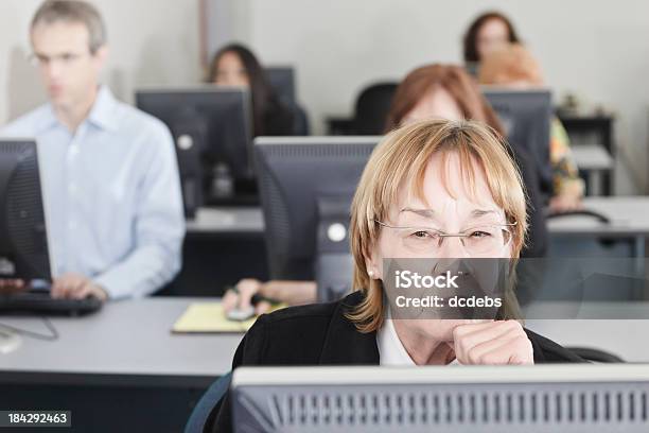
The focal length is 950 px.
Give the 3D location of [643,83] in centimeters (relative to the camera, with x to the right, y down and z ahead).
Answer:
(230, -96, 683)

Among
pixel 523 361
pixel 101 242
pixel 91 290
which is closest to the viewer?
pixel 523 361

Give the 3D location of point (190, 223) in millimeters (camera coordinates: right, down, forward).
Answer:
(-492, 25, 3471)

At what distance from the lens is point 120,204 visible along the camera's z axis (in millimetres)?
2803

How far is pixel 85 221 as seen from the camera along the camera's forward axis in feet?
9.33

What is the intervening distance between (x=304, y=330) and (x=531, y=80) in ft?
9.56

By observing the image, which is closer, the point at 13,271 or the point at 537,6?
the point at 13,271

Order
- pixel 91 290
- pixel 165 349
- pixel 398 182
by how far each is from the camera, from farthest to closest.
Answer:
pixel 91 290 → pixel 165 349 → pixel 398 182

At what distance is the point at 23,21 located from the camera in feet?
10.6

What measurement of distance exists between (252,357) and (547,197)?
262 cm

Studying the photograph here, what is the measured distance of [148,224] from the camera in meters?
2.74

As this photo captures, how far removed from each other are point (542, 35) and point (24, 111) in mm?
4498

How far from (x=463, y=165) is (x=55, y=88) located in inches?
71.1

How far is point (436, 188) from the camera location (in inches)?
44.1

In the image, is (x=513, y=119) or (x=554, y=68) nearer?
(x=513, y=119)

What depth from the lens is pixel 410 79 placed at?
2494mm

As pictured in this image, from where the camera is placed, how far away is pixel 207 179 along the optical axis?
3.85 meters

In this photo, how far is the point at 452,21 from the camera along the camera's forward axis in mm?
6855

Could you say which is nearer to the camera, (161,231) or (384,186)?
(384,186)

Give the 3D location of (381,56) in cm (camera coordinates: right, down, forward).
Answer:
(42, -118, 701)

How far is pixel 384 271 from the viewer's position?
820 millimetres

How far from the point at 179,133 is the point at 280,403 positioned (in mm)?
2937

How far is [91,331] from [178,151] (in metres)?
1.45
